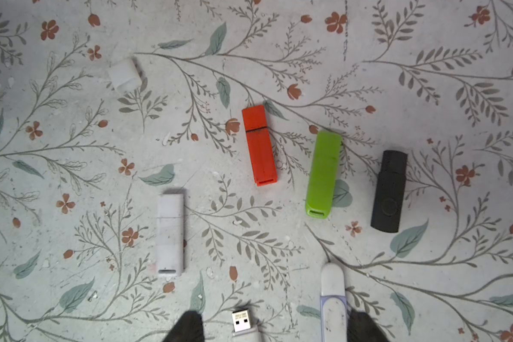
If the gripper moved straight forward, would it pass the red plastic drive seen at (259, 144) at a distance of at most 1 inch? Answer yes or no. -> yes
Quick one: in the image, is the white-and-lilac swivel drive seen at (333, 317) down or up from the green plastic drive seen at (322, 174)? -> down
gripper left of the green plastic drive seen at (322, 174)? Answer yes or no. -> yes
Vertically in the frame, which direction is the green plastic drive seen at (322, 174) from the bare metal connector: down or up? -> up
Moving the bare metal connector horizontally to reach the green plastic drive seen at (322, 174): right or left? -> right
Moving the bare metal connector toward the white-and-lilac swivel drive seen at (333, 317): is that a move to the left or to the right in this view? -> right
